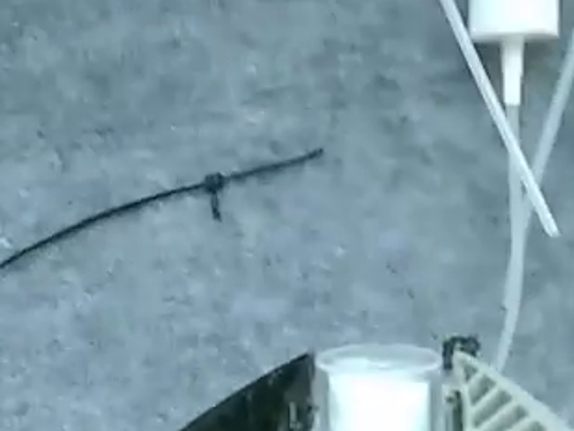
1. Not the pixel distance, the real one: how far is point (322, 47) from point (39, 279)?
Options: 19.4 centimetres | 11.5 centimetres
11.5 centimetres
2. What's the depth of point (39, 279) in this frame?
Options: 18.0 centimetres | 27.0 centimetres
27.0 centimetres
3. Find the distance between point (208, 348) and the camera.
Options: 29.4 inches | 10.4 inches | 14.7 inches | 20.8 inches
10.4 inches
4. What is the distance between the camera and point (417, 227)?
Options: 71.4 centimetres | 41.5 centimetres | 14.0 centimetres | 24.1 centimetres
24.1 centimetres
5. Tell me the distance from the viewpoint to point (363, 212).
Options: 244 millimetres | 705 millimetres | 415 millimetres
244 millimetres
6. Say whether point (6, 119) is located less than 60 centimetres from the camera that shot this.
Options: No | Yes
Yes
